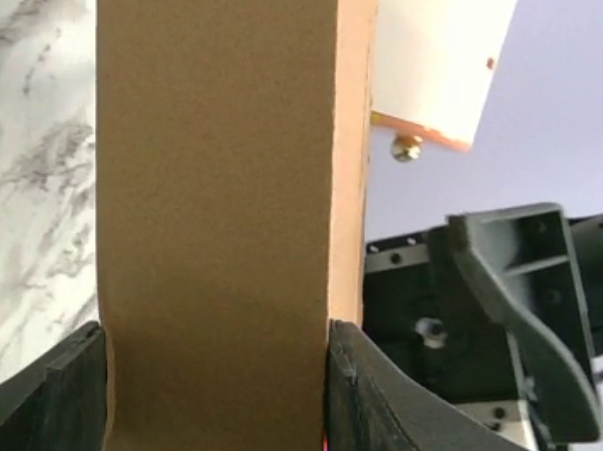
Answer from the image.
**Nearer to camera: the point at [549, 400], or the point at [527, 138]?**
point at [549, 400]

**How far from the camera would you say the point at [258, 113] is, in metres?**
0.124

**The point at [292, 211] is less than 0.078 meters from camera, true?**
No.

**how far away is the point at [331, 349] from the camera in this shot
Measure in metres.**
0.127

**How much is the distance from the point at [527, 138] to the point at [331, 349], in metres?**
0.669

**Tell me the distance from the viewpoint to the point at [317, 349]. Measure in metres.**
0.126

**What's the distance to the point at [249, 416] from the camera position, in metres?**
0.128

